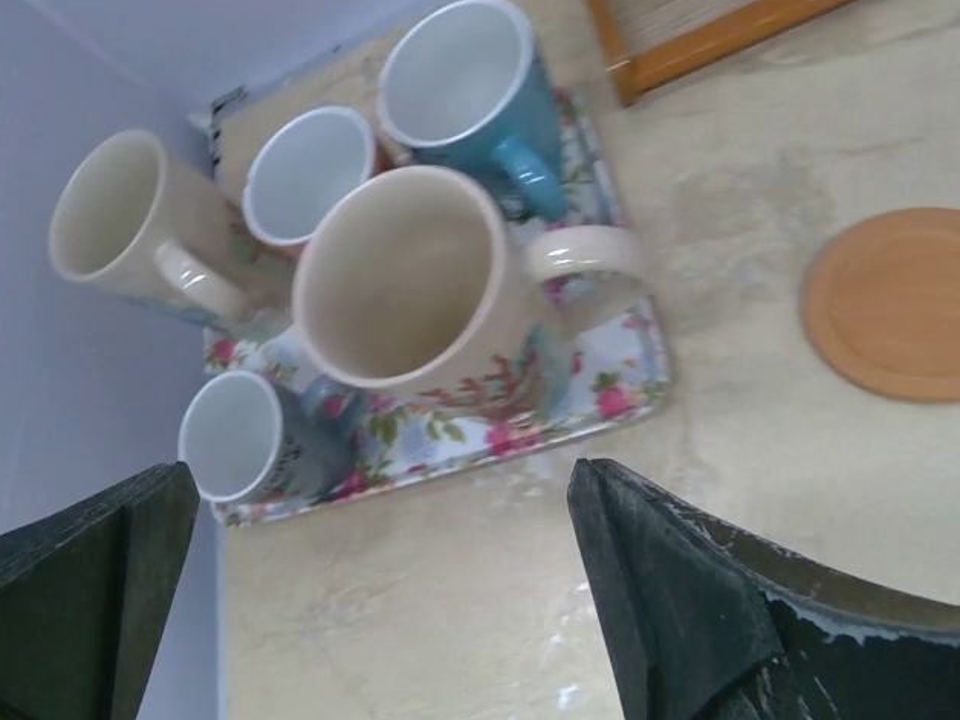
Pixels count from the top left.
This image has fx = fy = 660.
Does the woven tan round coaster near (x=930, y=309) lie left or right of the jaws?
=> right
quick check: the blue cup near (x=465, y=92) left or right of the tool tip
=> right
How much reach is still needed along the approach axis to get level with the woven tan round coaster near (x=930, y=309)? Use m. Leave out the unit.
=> 0.126
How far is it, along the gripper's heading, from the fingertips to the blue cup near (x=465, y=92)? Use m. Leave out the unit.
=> 0.254
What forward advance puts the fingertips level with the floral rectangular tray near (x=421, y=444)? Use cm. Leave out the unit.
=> 14.3
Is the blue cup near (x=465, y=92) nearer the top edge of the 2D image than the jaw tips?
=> yes
